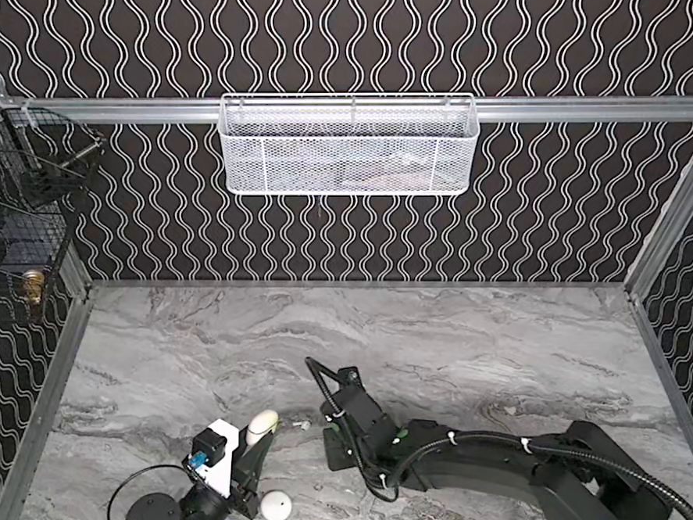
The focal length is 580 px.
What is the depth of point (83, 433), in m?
1.005
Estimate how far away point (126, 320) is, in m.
1.174
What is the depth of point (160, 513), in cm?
61.1
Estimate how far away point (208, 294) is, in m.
1.212
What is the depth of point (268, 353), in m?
1.112
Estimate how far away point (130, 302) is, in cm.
121.6
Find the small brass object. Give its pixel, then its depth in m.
(33, 277), 0.838 m
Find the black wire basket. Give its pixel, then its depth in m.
(4, 225), 0.924 m
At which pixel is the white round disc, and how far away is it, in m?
(276, 507), 0.904 m
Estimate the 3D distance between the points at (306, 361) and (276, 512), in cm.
28.1
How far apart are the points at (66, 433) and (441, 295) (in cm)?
76.2
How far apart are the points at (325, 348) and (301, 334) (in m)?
0.057
